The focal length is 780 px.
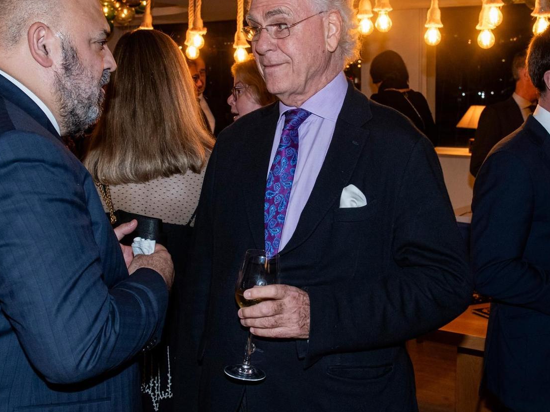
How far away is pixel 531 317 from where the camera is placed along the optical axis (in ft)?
7.24

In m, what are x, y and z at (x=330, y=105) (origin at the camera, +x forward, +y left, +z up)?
(1.82, -0.13, 0.23)

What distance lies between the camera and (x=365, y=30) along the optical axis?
434cm

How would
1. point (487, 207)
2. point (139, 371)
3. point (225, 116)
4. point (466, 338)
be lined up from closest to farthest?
point (139, 371) < point (487, 207) < point (466, 338) < point (225, 116)

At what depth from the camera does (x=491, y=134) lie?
18.4 ft

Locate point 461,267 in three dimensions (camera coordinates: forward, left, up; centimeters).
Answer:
(167, -41, -13)

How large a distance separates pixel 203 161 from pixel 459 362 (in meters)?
1.47

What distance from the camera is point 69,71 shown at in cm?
156

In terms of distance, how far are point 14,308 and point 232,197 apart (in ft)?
2.15

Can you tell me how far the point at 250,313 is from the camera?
1.51m

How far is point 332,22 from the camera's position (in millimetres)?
1822

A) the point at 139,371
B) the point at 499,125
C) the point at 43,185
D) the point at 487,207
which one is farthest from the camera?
the point at 499,125

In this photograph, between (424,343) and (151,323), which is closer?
(151,323)

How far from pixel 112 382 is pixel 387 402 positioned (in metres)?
0.58

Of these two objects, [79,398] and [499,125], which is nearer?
[79,398]

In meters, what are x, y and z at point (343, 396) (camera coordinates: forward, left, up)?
(1.64, -0.15, -0.41)

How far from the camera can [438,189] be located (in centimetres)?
170

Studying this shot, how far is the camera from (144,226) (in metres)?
1.95

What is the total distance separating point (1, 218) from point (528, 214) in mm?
1437

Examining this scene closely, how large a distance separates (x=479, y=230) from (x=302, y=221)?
780 mm

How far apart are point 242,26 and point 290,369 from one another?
4122mm

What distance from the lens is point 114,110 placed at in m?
2.71

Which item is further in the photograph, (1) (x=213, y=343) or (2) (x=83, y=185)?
(1) (x=213, y=343)
